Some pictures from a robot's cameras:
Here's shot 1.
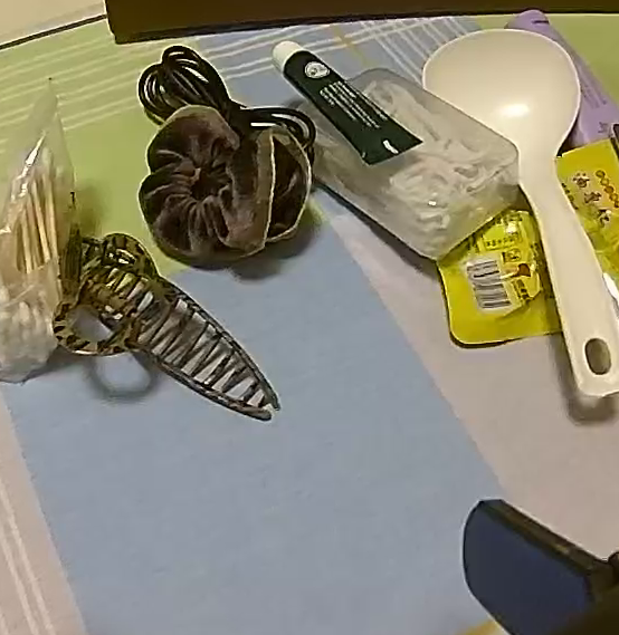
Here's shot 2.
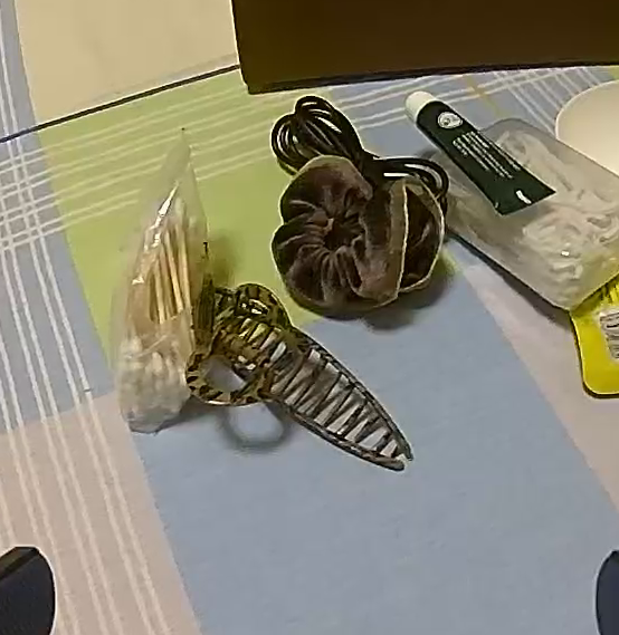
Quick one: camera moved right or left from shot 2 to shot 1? Right
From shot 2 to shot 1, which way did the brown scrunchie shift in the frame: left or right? Left
